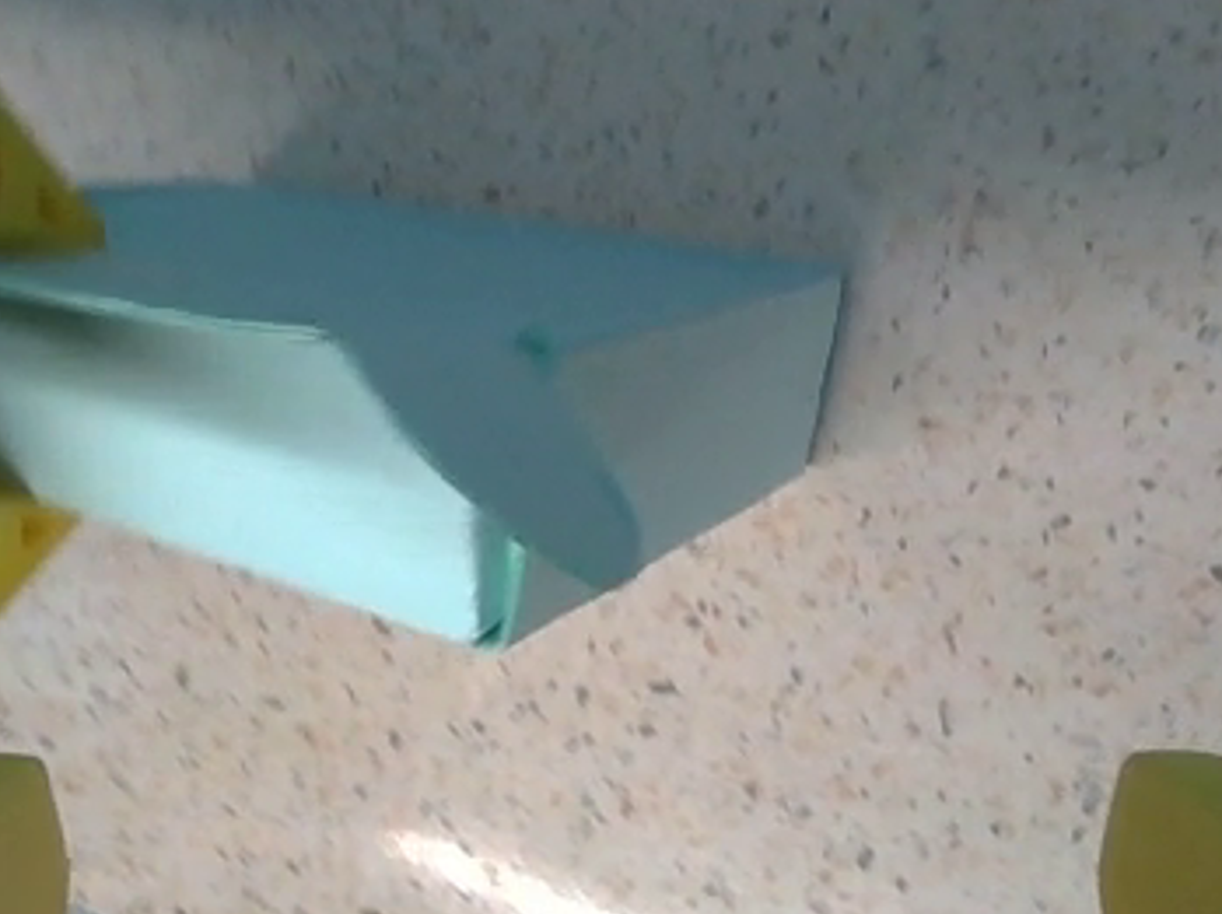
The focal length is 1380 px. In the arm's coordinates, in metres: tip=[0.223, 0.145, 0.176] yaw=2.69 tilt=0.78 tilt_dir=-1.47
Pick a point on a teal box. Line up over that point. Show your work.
Teal box: at (439, 421)
Where the gripper would land: (1015, 658)
Error right in the picture ≈ -0.047 m
Error up in the picture ≈ 0.034 m
Picture right, in the arm's axes = (cos(yaw), sin(yaw)) = (cos(2.69), sin(2.69)) = (-0.900, 0.436)
Picture up, in the arm's axes = (-sin(yaw), cos(yaw)) = (-0.436, -0.900)
Move = error right × picture right + error up × picture up = -0.047 × (-0.900, 0.436) + 0.034 × (-0.436, -0.900) = (0.027, -0.051) m
New position = tip + move = (0.223, 0.145) + (0.027, -0.051) = (0.250, 0.094) m
Distance to move = √(0.027² + (-0.051)²) = 0.058 m
Lined up before the move (within 0.02 m)? 0.058 ≥ 0.02, so no
